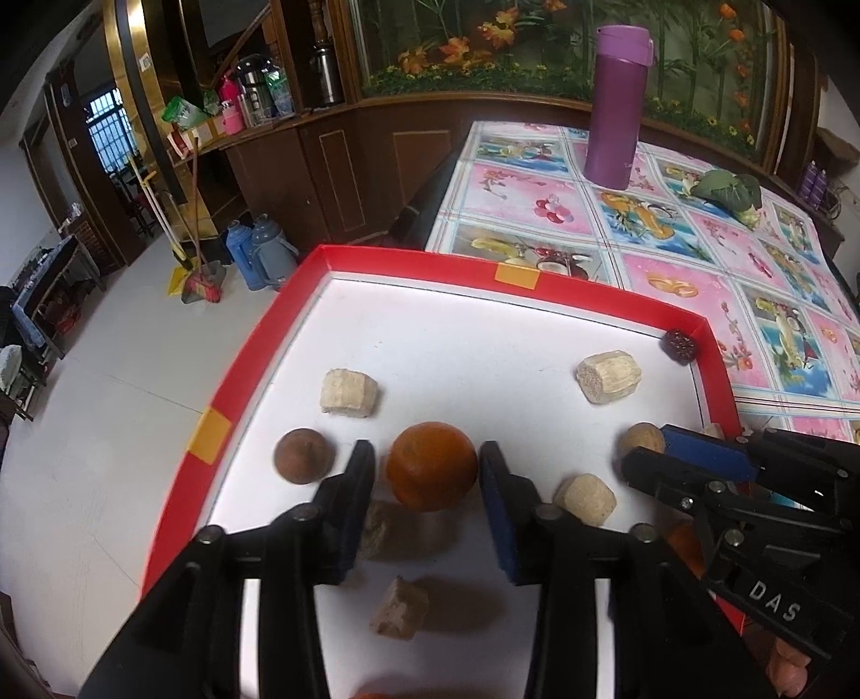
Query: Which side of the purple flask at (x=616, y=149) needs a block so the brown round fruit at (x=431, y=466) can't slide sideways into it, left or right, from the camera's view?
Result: Left
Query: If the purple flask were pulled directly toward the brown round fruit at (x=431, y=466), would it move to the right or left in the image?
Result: Left
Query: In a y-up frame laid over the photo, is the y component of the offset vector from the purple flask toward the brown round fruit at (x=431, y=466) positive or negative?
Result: Negative
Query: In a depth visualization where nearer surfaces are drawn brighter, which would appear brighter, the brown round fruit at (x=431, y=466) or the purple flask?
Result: The brown round fruit
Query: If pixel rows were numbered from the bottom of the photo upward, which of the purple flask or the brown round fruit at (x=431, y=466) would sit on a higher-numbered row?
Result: The purple flask
